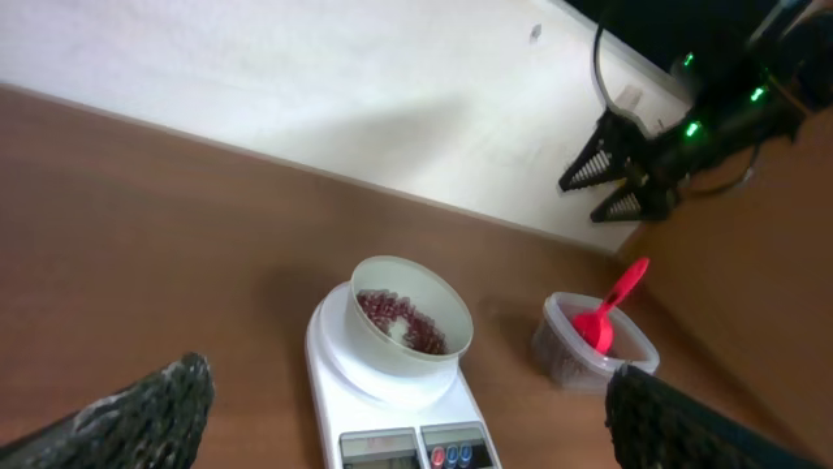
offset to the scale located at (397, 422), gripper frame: left 2 centimetres; down 22 centimetres; forward 17 centimetres
